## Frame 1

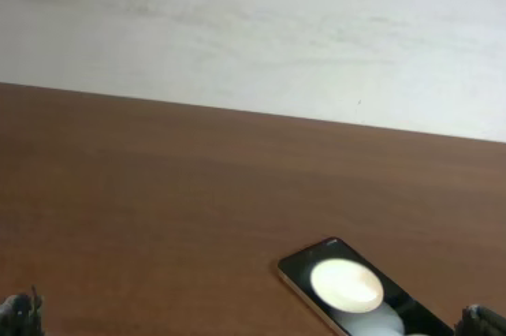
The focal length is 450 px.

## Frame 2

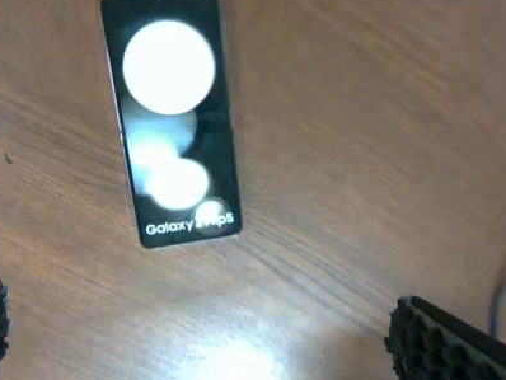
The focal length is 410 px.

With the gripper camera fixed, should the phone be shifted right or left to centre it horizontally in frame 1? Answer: left
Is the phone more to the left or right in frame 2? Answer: left
